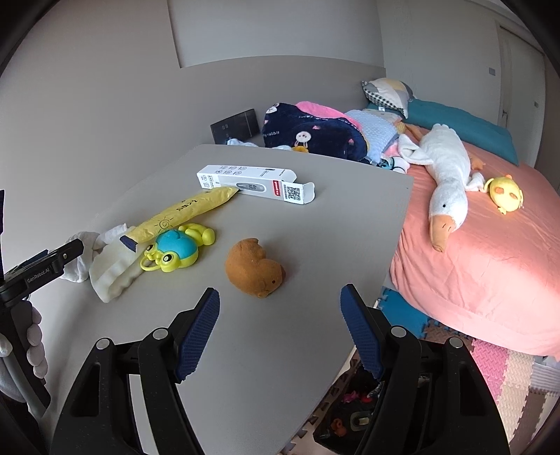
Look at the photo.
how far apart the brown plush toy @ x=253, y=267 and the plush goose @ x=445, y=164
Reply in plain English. distance from the brown plush toy to the plush goose is roughly 0.869 m
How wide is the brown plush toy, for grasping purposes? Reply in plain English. The breadth of the brown plush toy is about 0.031 m.
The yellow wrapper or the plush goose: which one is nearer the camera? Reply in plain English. Of the yellow wrapper and the plush goose, the lower depth value goes to the yellow wrapper.
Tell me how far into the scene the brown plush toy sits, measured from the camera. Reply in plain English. The distance from the camera to the brown plush toy is 0.148 m.
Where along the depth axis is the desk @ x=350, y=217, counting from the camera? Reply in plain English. In this image, the depth of the desk is roughly 0.211 m.
